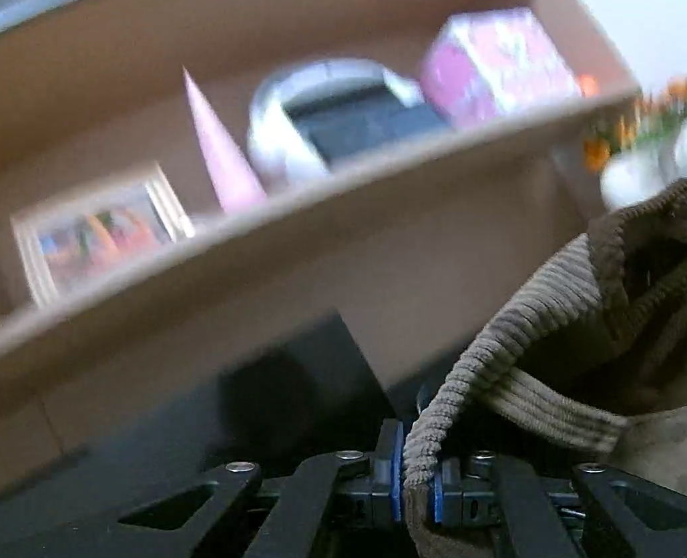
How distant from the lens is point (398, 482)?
0.10 metres

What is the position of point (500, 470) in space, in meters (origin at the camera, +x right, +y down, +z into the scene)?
(0.031, 0.039, 0.093)

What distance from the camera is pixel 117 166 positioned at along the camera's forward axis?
587 millimetres

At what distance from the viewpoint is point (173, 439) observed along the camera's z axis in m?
0.44

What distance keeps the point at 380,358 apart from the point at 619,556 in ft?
2.07

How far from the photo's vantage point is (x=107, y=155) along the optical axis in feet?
1.93

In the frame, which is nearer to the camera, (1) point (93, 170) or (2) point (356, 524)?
(2) point (356, 524)

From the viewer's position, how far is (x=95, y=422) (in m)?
0.54

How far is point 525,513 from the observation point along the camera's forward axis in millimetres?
73

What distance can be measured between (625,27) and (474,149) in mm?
426

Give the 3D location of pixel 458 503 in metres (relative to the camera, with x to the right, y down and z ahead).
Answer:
(0.023, 0.047, 0.097)

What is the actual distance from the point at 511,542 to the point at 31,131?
639mm

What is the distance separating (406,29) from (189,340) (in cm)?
59.1

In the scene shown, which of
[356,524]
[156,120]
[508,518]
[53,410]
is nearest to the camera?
[508,518]

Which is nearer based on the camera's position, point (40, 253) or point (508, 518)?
point (508, 518)

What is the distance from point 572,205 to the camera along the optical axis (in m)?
0.87

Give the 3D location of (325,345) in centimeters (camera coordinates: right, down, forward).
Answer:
(-1.9, 6.7, 51.0)

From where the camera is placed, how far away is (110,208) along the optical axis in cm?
50.0

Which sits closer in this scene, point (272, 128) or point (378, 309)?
point (272, 128)

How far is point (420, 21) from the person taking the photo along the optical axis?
2.491 feet

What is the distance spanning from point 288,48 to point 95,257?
0.40 meters

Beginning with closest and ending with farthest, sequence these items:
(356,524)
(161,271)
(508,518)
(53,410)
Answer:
(508,518) < (356,524) < (161,271) < (53,410)

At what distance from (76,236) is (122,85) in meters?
0.20
